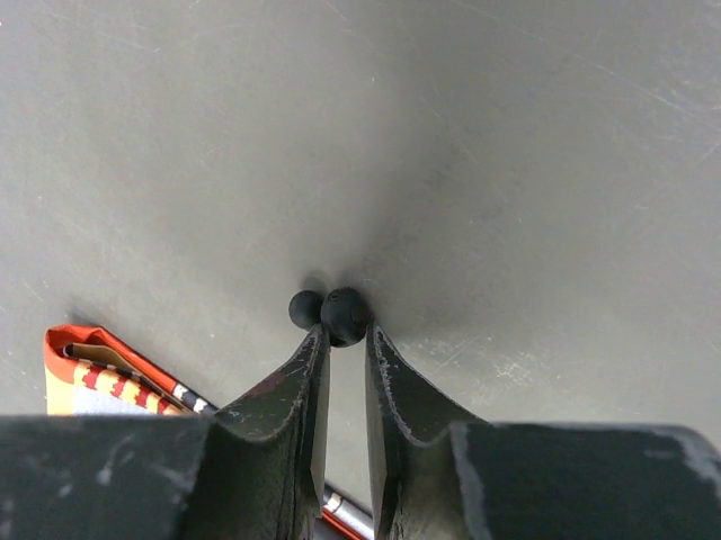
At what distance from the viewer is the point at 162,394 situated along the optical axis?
21.6 centimetres

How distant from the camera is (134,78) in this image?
140 mm

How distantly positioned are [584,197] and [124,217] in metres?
0.161

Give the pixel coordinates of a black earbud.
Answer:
(344, 314)

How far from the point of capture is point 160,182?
157 mm

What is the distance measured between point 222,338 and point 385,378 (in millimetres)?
109

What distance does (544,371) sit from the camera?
0.134 meters

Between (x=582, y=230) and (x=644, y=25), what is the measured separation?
0.148 ft

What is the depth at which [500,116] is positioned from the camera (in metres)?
0.105

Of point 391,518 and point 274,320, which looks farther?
point 274,320

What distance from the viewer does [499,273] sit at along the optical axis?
0.125 metres

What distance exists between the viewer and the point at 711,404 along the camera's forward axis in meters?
0.119

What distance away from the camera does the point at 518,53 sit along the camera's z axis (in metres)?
0.098

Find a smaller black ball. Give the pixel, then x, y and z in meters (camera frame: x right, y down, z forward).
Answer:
(305, 307), at (-0.019, 0.012, 0.152)

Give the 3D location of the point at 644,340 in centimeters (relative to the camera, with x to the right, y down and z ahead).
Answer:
(7.7, 1.8, 11.8)

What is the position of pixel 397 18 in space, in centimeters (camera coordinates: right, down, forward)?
(0.9, -6.1, 10.4)

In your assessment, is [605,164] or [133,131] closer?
[605,164]

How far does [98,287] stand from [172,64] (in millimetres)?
117
